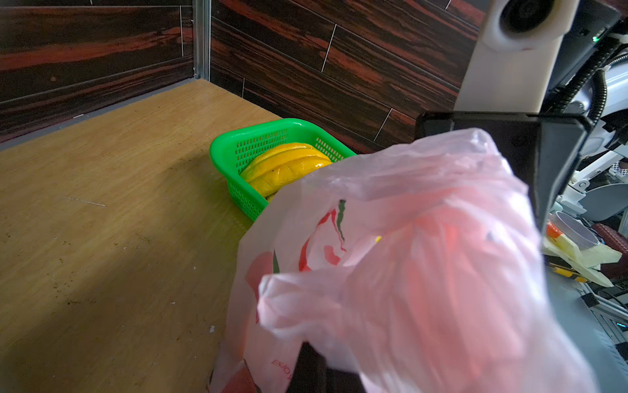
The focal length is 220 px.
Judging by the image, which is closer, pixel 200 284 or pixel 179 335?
pixel 179 335

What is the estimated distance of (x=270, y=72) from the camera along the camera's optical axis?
658mm

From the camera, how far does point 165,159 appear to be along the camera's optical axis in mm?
411

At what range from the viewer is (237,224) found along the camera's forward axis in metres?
0.376

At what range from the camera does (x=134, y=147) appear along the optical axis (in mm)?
404

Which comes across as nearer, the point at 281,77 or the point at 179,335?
the point at 179,335

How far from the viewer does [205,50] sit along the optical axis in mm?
649

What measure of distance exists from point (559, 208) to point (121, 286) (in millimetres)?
1099

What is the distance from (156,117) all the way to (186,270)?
0.358 m

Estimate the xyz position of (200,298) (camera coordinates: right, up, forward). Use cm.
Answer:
(-16.0, -11.9, 28.5)

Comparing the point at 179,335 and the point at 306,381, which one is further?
the point at 179,335

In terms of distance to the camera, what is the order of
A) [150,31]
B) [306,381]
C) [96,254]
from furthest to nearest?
[150,31] > [96,254] > [306,381]

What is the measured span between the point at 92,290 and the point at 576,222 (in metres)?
1.092

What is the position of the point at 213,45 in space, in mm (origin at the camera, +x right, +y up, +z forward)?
(-329, 429, 652)

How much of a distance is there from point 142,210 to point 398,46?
0.634 meters

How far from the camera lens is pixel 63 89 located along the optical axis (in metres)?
0.389

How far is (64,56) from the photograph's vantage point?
37.2 cm

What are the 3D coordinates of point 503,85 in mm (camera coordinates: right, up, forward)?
(116, 69, 143)

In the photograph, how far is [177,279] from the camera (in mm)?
290

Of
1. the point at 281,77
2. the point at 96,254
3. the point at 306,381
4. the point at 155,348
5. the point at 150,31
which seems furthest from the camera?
the point at 281,77

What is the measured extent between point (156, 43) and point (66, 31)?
0.186m

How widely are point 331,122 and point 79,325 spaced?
651 mm

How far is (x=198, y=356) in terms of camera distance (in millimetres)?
247
